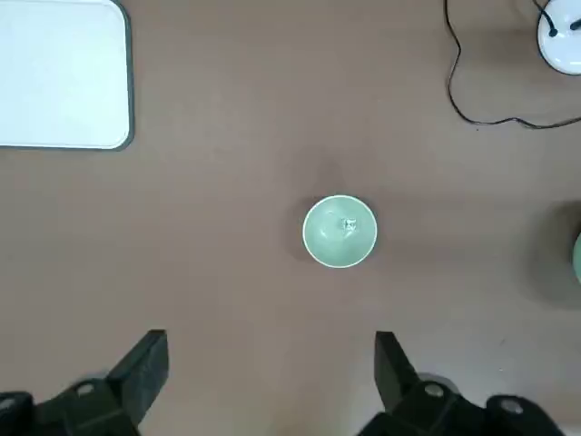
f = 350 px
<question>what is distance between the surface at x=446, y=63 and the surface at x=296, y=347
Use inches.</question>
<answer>Approximately 22.2 in.</answer>
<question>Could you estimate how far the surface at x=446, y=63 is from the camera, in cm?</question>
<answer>57.7 cm from the camera.</answer>
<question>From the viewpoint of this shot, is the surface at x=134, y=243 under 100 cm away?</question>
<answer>Yes.</answer>
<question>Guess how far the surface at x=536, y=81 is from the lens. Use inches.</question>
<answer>That's 22.8 in.</answer>
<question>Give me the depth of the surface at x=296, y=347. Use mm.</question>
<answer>The depth is 664 mm.</answer>
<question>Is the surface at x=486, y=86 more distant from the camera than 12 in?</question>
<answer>Yes.</answer>
